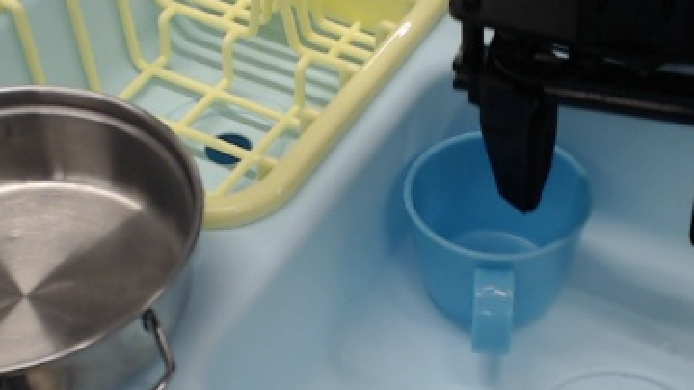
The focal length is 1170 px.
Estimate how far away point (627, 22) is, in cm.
29.4
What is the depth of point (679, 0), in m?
0.28
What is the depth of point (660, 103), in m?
0.32
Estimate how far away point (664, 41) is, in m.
0.29
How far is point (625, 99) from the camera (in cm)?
31.9
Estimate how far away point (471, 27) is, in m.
0.32
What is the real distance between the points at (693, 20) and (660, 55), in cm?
1.2
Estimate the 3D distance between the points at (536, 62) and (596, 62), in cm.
1.6
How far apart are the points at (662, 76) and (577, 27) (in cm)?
3.0
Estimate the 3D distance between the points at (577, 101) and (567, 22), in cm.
2.6
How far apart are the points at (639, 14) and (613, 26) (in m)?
0.007
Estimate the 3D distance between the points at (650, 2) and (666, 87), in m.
0.03
